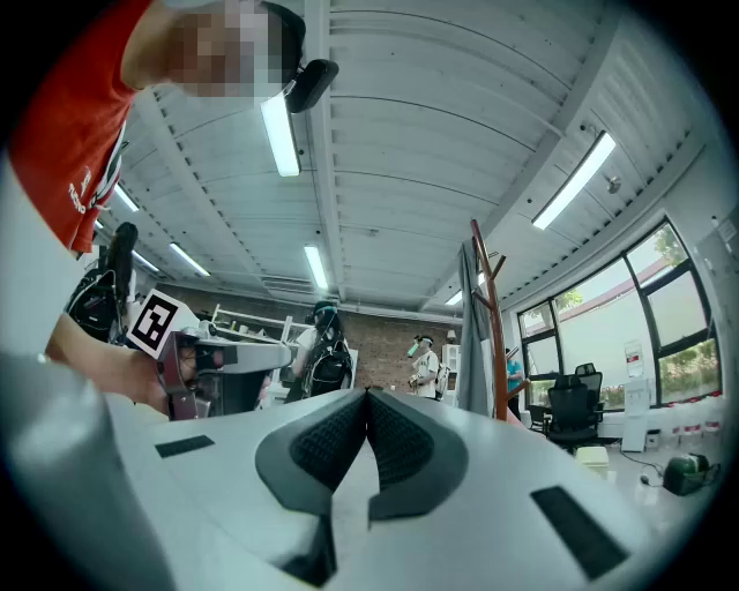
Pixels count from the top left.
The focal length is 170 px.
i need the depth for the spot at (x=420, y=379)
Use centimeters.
229.4
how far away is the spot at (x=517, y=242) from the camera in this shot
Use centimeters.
214.6
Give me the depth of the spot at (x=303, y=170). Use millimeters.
1635
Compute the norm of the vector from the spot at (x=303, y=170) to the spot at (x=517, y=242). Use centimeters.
311.8
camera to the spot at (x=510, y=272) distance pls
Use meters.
2.824
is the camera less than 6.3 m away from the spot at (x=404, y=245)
yes
